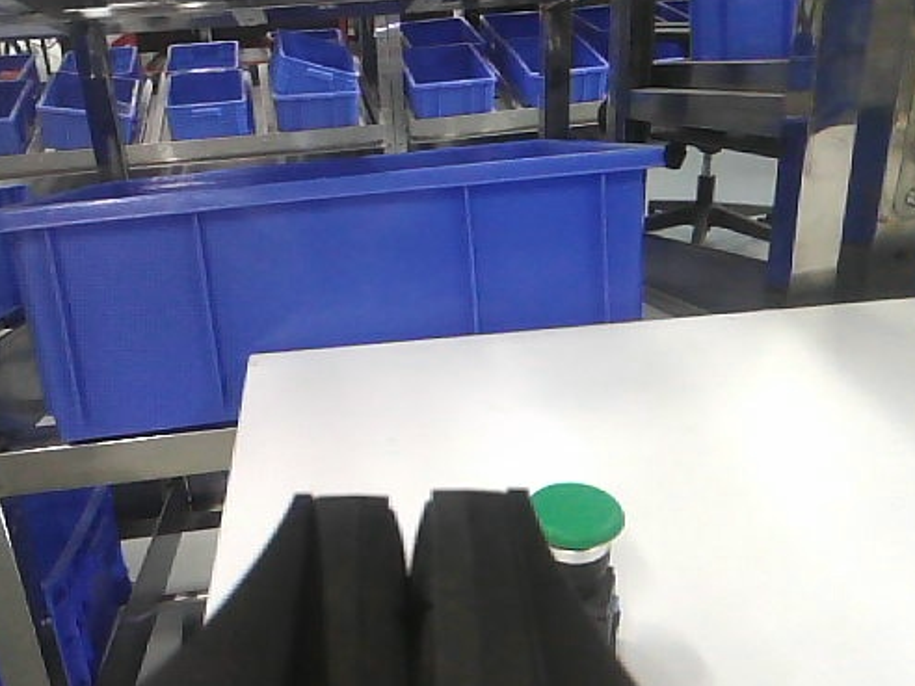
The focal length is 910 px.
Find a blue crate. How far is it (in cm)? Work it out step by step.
Pixel: (501, 237)
Edges: (30, 320), (641, 244)
Span in the image = √((641 − 30)² + (320 − 244)²) = 616 px
Actual span ≈ 44.1 cm
Distance from the camera = focal length × actual span / span in the image = 910 × 44.1 / 616 = 65.1 cm
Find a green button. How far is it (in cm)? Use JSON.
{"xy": [581, 519], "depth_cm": 32.5}
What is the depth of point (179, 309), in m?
0.64
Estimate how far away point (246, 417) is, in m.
0.56
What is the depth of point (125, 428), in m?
0.66
